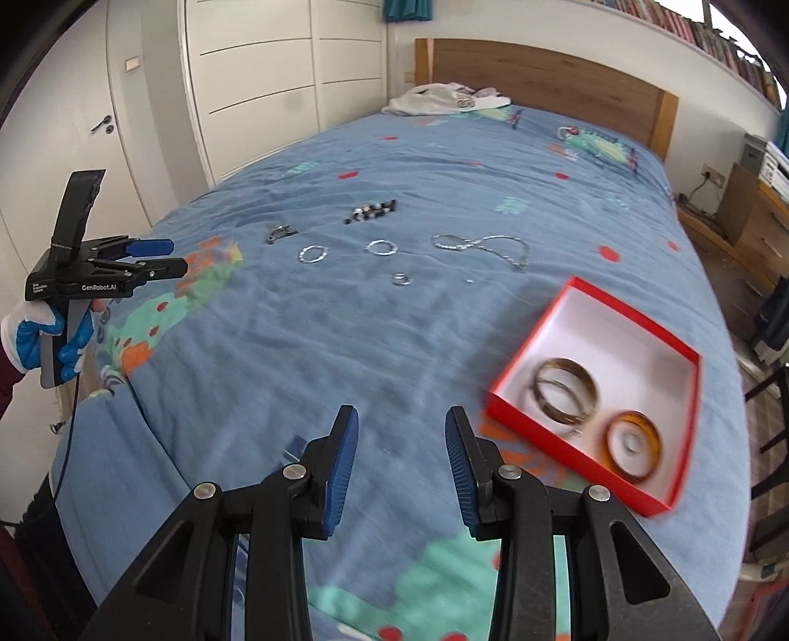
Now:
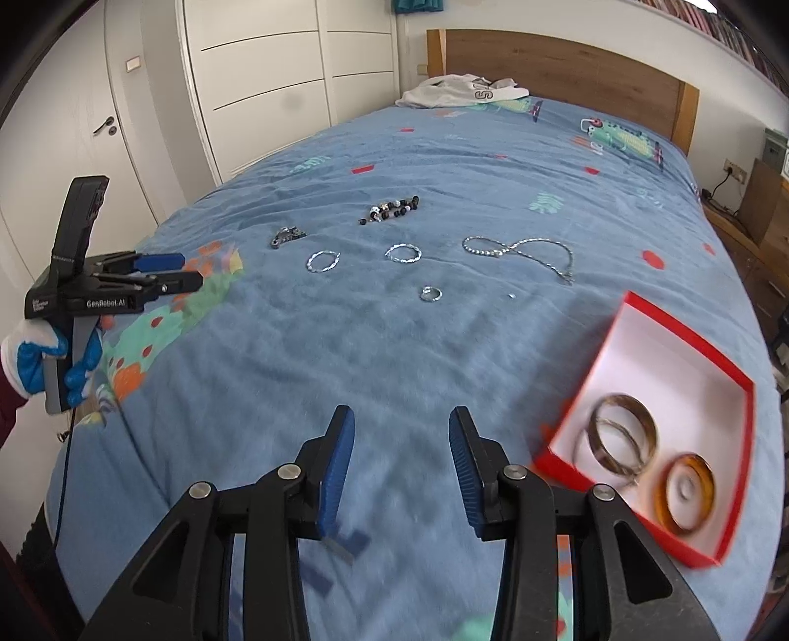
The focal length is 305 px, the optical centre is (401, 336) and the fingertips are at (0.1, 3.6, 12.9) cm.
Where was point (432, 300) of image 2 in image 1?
[402, 284]
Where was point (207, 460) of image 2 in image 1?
[212, 414]
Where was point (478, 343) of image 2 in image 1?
[438, 316]
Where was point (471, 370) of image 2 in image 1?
[432, 335]
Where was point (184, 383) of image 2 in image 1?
[191, 355]
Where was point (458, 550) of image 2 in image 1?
[422, 479]
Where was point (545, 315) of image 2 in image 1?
[498, 296]
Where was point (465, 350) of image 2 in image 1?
[428, 321]
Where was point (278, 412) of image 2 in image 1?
[274, 372]
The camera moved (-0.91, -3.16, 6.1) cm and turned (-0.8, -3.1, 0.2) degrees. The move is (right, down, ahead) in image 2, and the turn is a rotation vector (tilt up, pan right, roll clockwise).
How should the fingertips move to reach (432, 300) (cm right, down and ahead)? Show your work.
Match in image 1: (402, 284)
Lens distortion: small
With the camera's turn undone = (402, 284) rotated by (0.8, 3.1, -0.2) degrees = (418, 279)
Disparity in y = 279 − 300 = -21 px
Pixels from centre = 279 − 336 = -57 px
Depth = (focal length × move down − pixels from centre × move ahead) ÷ disparity = (305 × (-3.16) − (-57) × 6.1) ÷ (-21) = (-963.8 − (-347.7)) ÷ (-21) = -616.1 ÷ (-21) = 29.3 cm
Right of the camera = (x − centre x) × depth ÷ focal length = (432 − 401) × 29.3 ÷ 305 = 3.0 cm
Down from the camera = (y − centre y) × depth ÷ focal length = (300 − 336) × 29.3 ÷ 305 = -3.5 cm
From the fingertips = (right, down, depth) − fingertips = (3.0, -3.5, 29.3) − (0.1, 3.6, 12.9) = (2.9, -7.1, 16.4) cm
Is that point where the fingertips would close? no
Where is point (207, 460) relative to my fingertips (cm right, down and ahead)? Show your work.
Match in image 1: (212, 414)
Lens distortion: too large to triangulate
Estimated depth ≈ 21.0 cm
Right of the camera ≈ -16.9 cm
Down from the camera ≈ 10.8 cm
From the fingertips = (right, down, depth) − fingertips = (-16.9, 10.8, 21.0) − (0.1, 3.6, 12.9) = (-17.0, 7.2, 8.1) cm
Is that point where the fingertips would close? no
